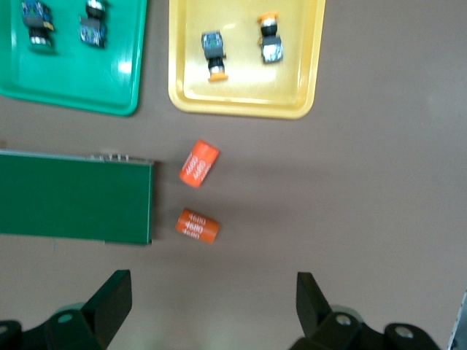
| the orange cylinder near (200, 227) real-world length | 0.079 meters. |
